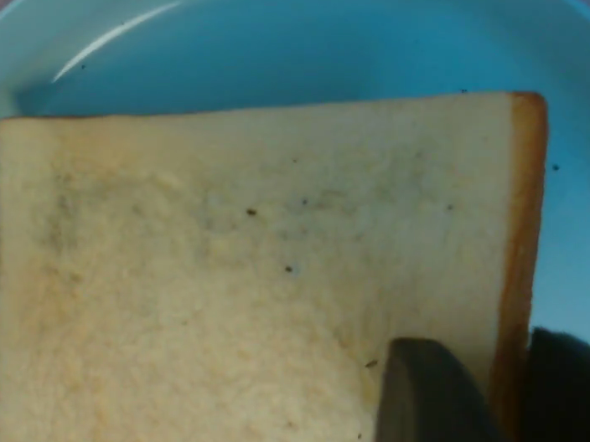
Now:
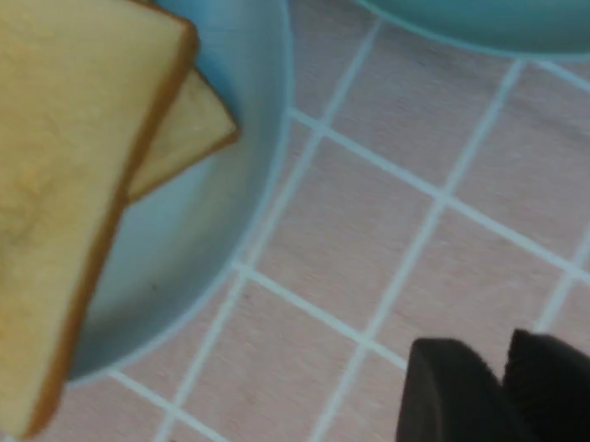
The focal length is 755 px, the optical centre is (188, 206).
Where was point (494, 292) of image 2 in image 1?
out of view
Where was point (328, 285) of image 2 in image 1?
out of view
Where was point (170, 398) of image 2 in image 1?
out of view
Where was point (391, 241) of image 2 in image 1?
out of view
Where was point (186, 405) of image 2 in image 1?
out of view
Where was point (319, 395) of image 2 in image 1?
out of view
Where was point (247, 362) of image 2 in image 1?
out of view
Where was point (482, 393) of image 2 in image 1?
on the gripper
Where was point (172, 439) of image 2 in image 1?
out of view
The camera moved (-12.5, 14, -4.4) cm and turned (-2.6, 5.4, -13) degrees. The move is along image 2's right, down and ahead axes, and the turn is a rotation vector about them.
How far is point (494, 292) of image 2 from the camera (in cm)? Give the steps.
In image 1: out of view, so can't triangulate
Depth ≈ 22.7 cm
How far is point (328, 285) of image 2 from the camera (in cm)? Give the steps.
In image 1: out of view, so can't triangulate
Depth ≈ 23.4 cm
